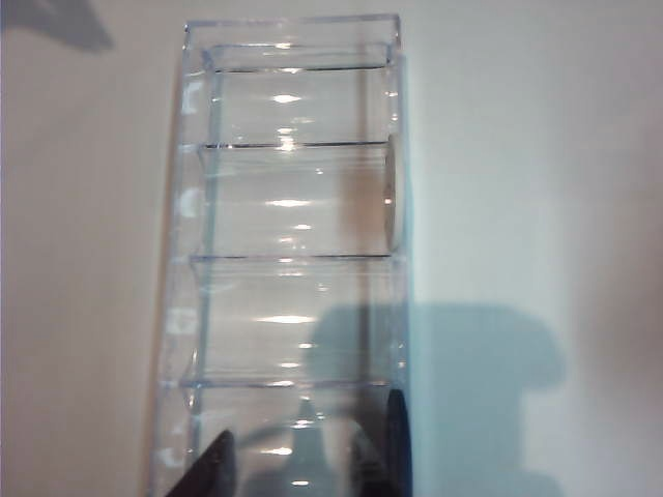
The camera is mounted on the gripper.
From where the picture was taken, the blue chip at (x=396, y=446) is about 137 millimeters away.
The depth at the surface at (x=32, y=358) is 167 millimeters.
The distance from the camera to the surface at (x=574, y=314) comes out to 161 millimeters.
In the real scene, the blue chip at (x=396, y=446) and the surface at (x=574, y=314) are separated by 76 millimeters, point to point.
The surface at (x=270, y=373) lies at roughly 161 millimeters from the camera.
distance from the surface at (x=312, y=388) to the surface at (x=32, y=358) is roughly 100 millimeters
From where the picture was taken, the surface at (x=5, y=419) is about 163 millimeters away.
